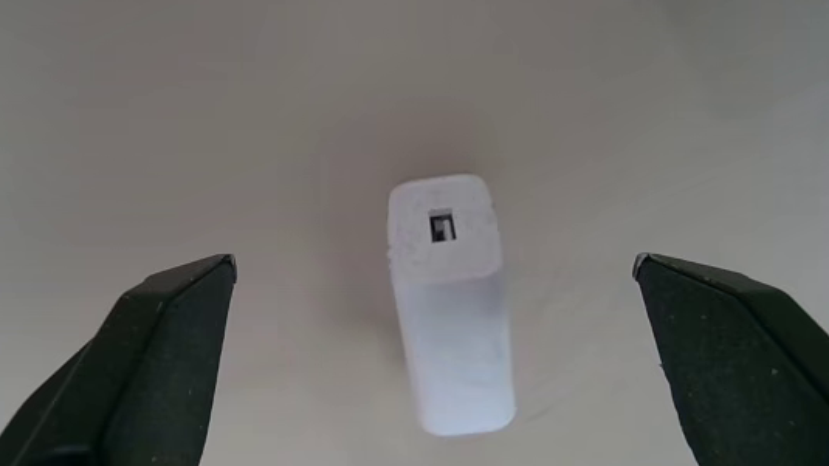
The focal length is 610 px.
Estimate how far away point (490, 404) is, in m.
0.123
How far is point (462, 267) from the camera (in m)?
0.111
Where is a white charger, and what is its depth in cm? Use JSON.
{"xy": [450, 304], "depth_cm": 11.3}
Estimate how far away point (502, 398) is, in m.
0.123
